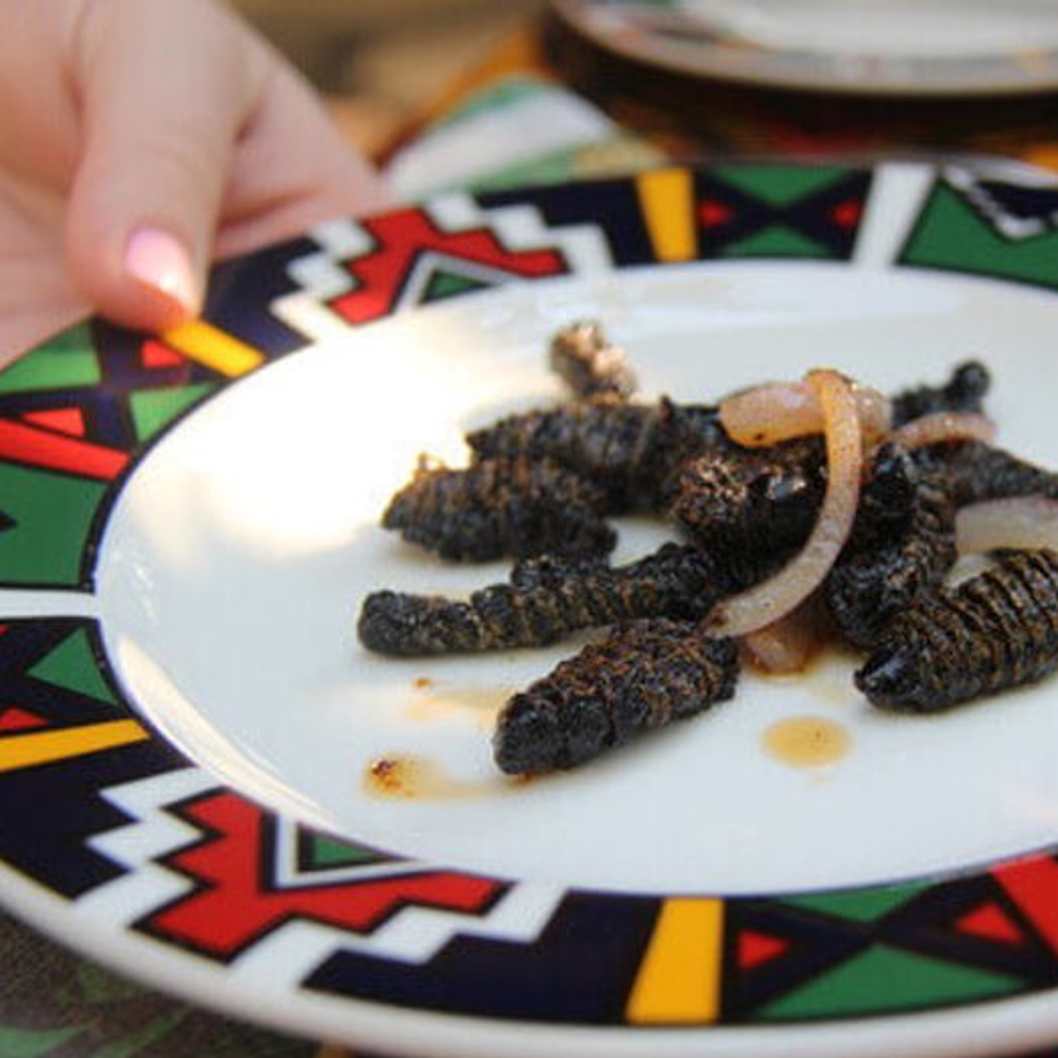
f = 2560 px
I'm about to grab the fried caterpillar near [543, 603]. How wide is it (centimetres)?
1.1 centimetres

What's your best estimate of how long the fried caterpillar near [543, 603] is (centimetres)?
4.7 centimetres

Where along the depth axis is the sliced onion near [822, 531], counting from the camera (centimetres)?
32.9 centimetres

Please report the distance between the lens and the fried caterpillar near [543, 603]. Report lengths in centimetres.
33.1 centimetres

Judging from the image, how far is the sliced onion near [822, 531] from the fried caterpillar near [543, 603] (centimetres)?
3.7 centimetres

